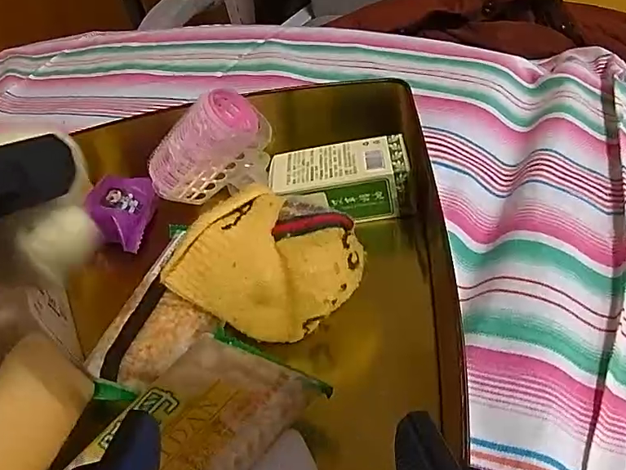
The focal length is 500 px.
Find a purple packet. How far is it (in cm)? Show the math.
Location: (117, 206)
Edge pixels: (104, 242), (132, 177)
Span in the image = √((132 − 104)² + (242 − 177)²) = 71 px
Actual span ≈ 4.2 cm
Distance = focal length × actual span / span in the image = 500 × 4.2 / 71 = 29.6 cm
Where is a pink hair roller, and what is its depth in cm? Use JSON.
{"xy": [209, 153], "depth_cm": 26.0}
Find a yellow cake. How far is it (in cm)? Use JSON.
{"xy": [18, 436], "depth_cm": 15.3}
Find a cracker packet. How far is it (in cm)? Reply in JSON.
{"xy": [212, 416], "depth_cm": 16.2}
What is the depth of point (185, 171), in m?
0.267
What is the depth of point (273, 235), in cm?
19.8
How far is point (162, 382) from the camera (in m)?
0.180
